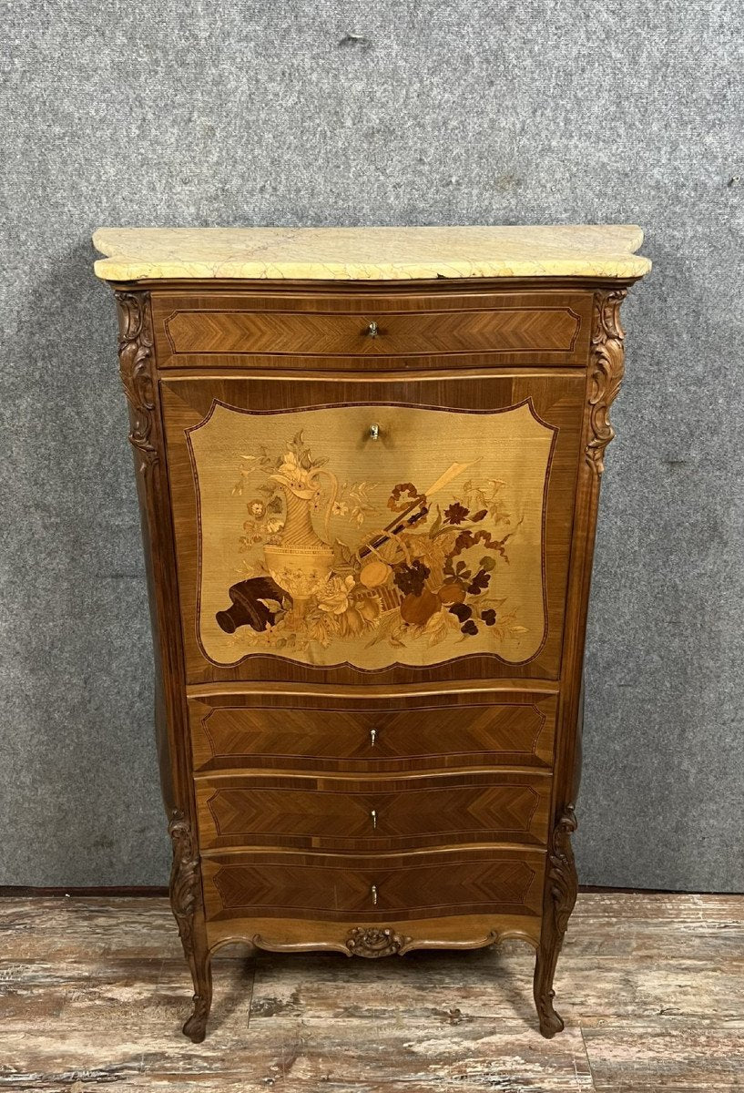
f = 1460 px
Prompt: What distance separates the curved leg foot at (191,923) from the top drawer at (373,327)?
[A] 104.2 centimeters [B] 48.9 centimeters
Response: [A] 104.2 centimeters

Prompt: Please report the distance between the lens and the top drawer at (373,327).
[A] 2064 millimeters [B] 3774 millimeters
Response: [A] 2064 millimeters

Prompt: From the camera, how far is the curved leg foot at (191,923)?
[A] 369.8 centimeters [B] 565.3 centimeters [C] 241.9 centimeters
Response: [C] 241.9 centimeters

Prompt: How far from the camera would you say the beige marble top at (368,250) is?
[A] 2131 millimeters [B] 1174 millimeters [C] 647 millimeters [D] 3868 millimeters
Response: [A] 2131 millimeters

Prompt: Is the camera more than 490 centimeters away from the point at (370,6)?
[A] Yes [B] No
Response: [B] No

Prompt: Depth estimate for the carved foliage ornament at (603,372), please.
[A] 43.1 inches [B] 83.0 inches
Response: [B] 83.0 inches

